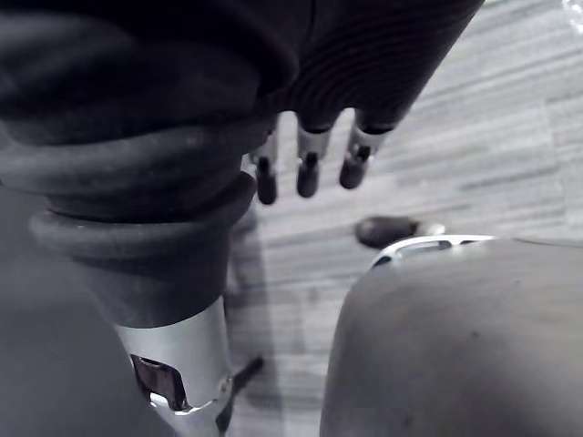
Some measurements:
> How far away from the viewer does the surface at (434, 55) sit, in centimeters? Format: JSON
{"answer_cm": 8.0}
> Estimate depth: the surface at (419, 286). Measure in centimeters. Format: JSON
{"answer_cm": 9.7}
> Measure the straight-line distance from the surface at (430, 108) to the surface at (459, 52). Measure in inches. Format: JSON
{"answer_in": 3.8}
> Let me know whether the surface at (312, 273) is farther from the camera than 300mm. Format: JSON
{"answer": true}
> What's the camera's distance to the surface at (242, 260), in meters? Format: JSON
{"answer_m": 0.632}
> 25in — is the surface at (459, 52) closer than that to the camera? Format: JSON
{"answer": true}
